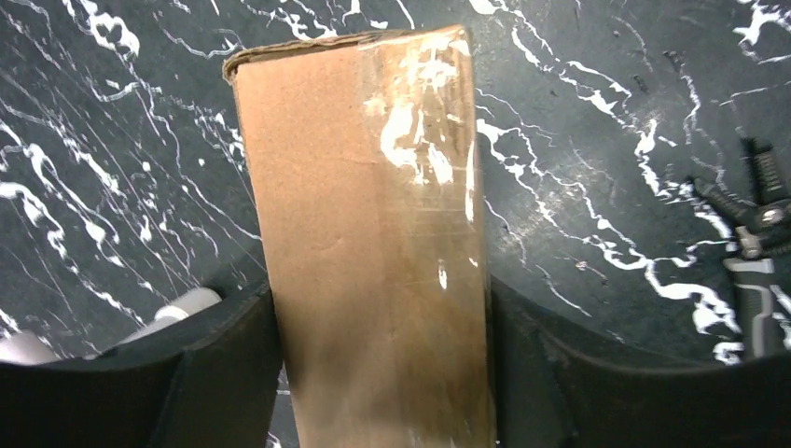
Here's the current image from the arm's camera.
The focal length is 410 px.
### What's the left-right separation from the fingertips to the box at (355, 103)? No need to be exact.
left: 5 mm

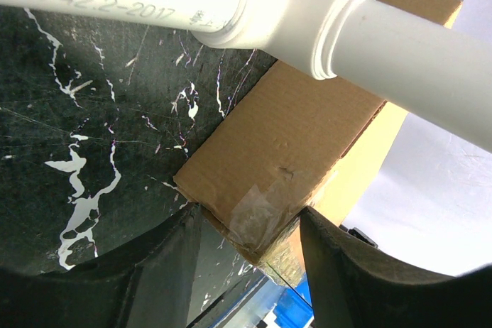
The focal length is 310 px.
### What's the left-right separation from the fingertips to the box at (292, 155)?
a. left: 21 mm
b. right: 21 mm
b

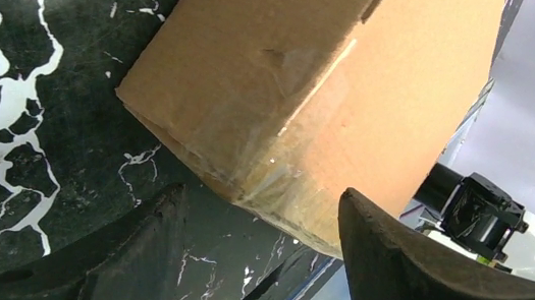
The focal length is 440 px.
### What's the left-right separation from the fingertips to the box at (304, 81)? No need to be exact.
right: 13 mm

